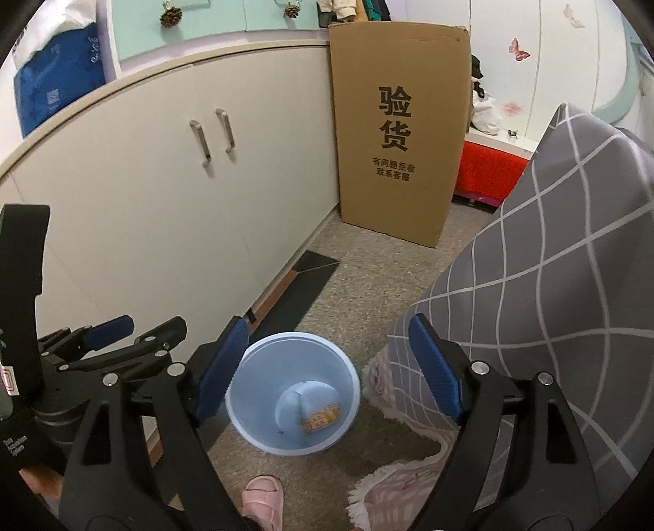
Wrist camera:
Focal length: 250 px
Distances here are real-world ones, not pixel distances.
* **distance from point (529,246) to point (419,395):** 21 centimeters.
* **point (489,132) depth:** 94 centimeters.
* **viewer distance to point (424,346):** 9 centimeters.
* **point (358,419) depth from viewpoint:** 56 centimeters.
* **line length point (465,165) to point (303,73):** 83 centimeters.
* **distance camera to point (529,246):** 10 centimeters.
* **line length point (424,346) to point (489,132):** 127 centimeters.
